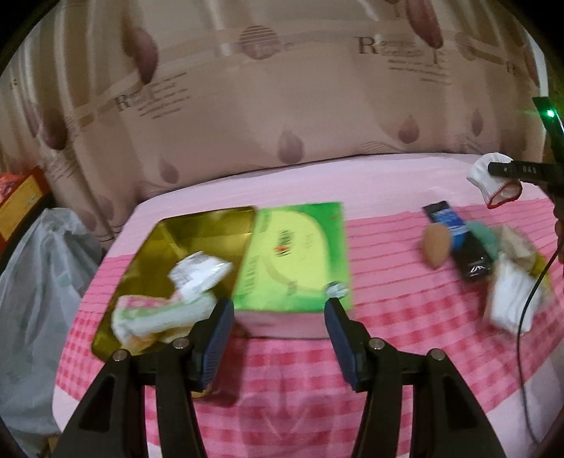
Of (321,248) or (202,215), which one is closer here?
(321,248)

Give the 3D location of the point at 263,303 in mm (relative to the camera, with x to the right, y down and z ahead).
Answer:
(-11, 46, 157)

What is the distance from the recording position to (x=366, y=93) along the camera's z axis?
332 millimetres

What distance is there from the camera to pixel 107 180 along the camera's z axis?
404mm

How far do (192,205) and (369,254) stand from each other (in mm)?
350

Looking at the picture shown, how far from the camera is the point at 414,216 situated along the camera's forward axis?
0.276 metres

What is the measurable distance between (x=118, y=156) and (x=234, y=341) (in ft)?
1.745

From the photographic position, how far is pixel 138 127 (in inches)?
14.69

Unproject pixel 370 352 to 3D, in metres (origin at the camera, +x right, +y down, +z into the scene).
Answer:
(0.035, 0.042, 0.070)

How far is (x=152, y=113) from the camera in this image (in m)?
0.352

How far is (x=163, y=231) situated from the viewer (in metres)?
0.316

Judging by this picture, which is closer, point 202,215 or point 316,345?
point 316,345

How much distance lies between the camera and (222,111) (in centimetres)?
35.3

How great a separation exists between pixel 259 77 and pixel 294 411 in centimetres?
48.0

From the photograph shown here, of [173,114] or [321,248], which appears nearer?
[321,248]

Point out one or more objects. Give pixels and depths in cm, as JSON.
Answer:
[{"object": "dark packet", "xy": [458, 243], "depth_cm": 20.6}, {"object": "green tin lid", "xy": [299, 253], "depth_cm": 18.2}, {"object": "bench", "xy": [387, 292], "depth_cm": 20.5}, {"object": "open gold tin", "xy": [197, 239], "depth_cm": 33.0}, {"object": "tan sponge", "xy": [436, 246], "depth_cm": 19.9}]

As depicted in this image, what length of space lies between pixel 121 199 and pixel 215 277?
458 mm

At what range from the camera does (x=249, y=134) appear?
1.279 feet
